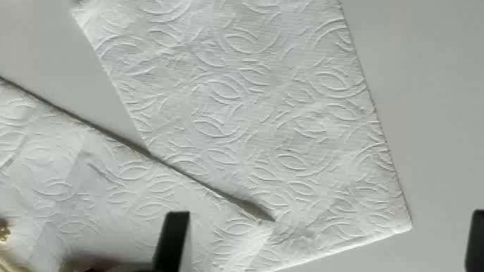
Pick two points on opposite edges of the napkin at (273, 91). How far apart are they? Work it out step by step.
Actual size: about 18.4 cm
Edge pixels: (142, 135), (359, 63)
Apparent size = sqrt((359 - 142)^2 + (135 - 63)^2) = 229 px
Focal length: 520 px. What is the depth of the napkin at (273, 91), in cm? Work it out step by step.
Distance from the camera = focal length * actual size / apparent size = 520 * 18.4 / 229 = 41.8 cm
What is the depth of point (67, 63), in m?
0.410
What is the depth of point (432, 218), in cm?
45.5
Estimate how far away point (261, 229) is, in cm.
46.7
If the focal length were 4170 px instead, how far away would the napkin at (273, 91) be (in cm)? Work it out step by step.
Distance from the camera = focal length * actual size / apparent size = 4170 * 18.4 / 229 = 335.1 cm
